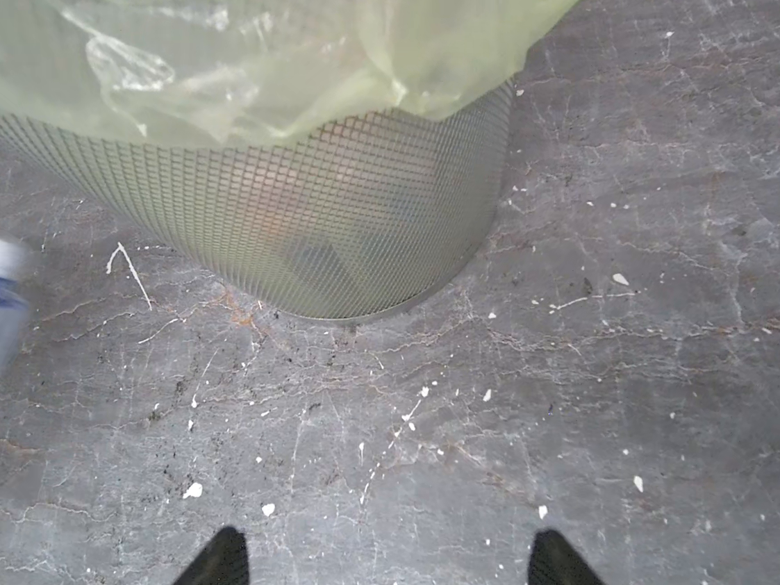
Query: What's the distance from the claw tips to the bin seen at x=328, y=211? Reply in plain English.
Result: The bin seen at x=328, y=211 sits 11.6 cm from the gripper's fingertips.
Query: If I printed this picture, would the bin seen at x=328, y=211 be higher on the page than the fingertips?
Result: Yes.
